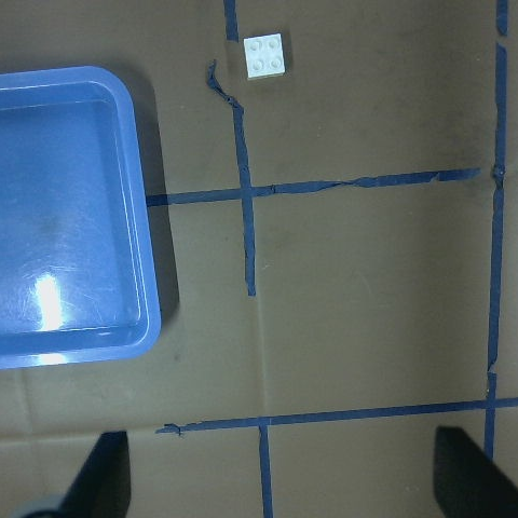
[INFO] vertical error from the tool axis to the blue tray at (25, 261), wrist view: 1.9 cm up
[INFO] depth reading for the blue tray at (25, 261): 48.4 cm
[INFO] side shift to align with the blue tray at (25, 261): 22.2 cm to the left
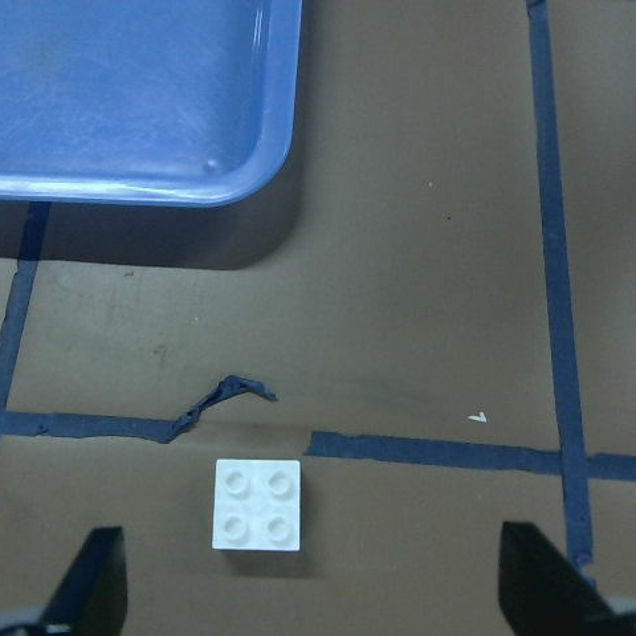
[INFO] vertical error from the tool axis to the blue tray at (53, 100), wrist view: 15.0 cm up
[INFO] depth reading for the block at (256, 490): 22.7 cm
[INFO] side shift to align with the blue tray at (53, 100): 11.9 cm to the left
